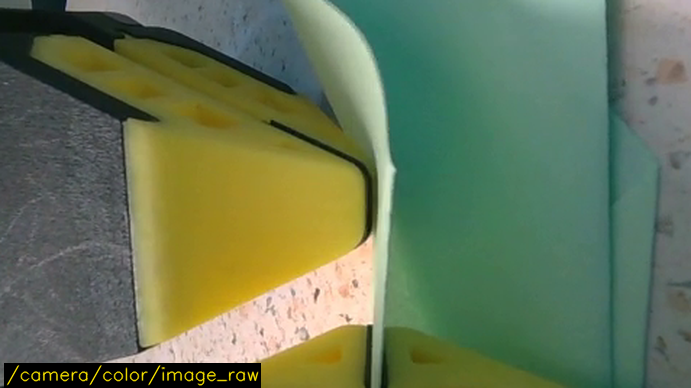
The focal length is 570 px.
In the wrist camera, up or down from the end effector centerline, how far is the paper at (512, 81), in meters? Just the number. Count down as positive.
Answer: -0.041
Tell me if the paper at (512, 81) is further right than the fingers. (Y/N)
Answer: Y.
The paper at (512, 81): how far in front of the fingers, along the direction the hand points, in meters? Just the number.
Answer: 0.018
